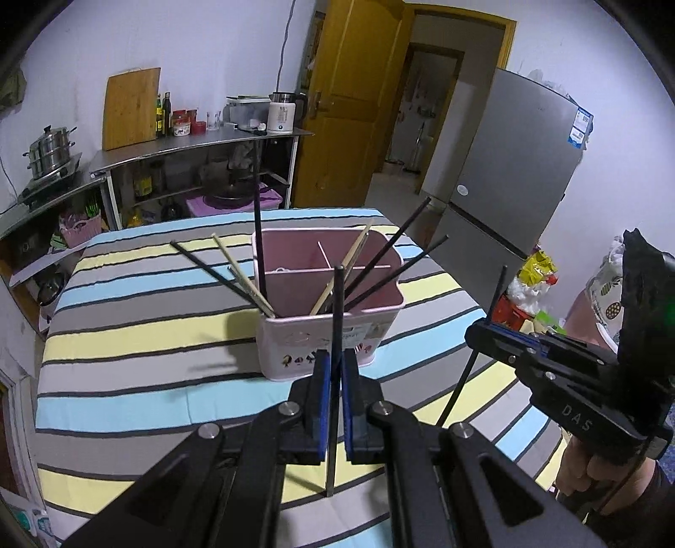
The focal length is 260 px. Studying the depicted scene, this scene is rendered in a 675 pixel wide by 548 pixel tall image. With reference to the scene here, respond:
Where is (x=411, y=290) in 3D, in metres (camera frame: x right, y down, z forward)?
(0.135, 0.001, 0.440)

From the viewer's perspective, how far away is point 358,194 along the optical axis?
7.082 feet

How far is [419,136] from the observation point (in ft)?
11.29

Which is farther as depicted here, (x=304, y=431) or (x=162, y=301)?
(x=162, y=301)

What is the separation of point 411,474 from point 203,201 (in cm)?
155.1

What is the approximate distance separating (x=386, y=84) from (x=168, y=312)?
2.03 meters

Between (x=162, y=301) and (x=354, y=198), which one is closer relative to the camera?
(x=162, y=301)

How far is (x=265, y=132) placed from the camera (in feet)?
3.77

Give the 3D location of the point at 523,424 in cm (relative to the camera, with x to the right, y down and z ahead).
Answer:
(28.7, 20.3, 27.4)

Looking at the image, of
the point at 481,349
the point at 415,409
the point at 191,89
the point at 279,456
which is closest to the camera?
the point at 279,456

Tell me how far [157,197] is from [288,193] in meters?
0.80

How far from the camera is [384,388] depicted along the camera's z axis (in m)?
0.30

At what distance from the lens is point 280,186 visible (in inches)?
59.50

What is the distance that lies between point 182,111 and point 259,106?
1.487ft

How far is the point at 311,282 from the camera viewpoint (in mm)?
255

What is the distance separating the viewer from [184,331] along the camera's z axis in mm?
294

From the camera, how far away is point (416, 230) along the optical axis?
2.20m
